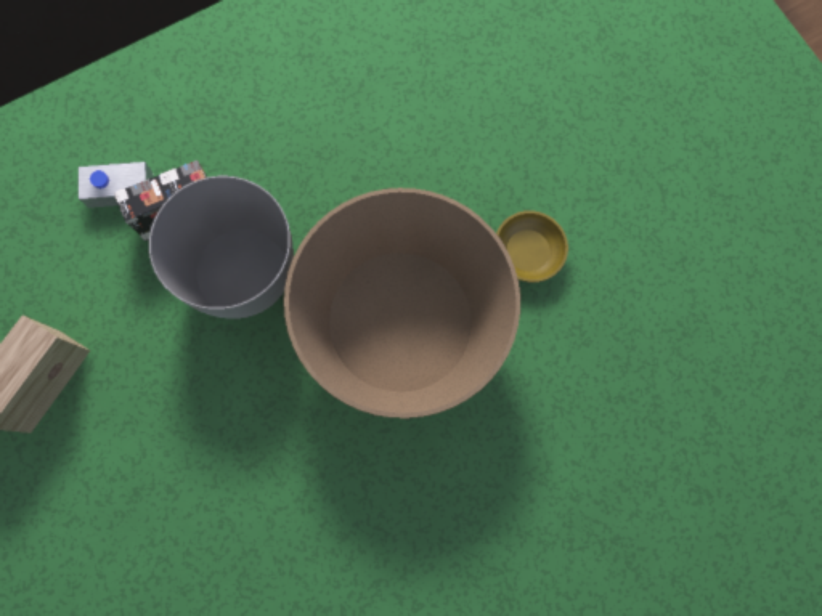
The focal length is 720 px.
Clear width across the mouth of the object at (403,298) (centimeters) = 22.0
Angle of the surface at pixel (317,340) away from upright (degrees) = 16
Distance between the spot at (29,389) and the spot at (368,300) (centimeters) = 35.3
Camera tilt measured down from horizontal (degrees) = 77
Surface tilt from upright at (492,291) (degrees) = 16
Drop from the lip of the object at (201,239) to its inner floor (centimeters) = 11.1
